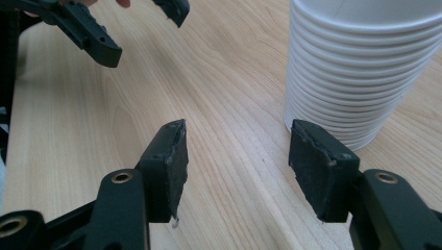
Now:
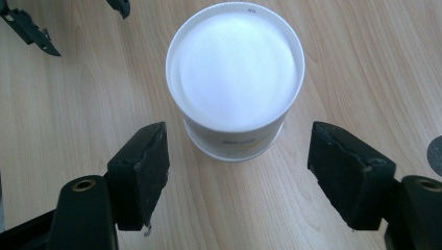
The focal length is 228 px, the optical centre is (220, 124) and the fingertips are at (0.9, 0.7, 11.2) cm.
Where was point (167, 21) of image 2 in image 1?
[201, 47]
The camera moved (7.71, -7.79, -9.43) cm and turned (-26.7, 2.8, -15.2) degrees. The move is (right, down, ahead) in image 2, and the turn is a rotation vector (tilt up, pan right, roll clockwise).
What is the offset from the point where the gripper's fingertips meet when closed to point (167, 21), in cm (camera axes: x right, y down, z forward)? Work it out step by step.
Match in image 1: (201, 47)
Lens distortion: small
Without the rotation = (201, 47) rotated by (26.7, -2.8, 15.2) degrees = (227, -112)
Shift in y = -112 - 21 = -133 px
Pixels from centre = -112 - 124 = -236 px
Depth = (focal length * move down - pixels from centre * move ahead) / shift = (228 * (-7.79) - (-236) * (-9.43)) / (-133) = (-1776.12 - 2225.48) / (-133) = -4001.6 / (-133) = 30.1 cm
Right of the camera: about -7.1 cm
Down from the camera: about -13.8 cm
From the fingertips = (right, down, depth) - fingertips = (-7.1, -13.8, 30.1) - (0.9, 0.7, 11.2) = (-8.0, -14.5, 18.9) cm
Would the fingertips close on that exact spot? no
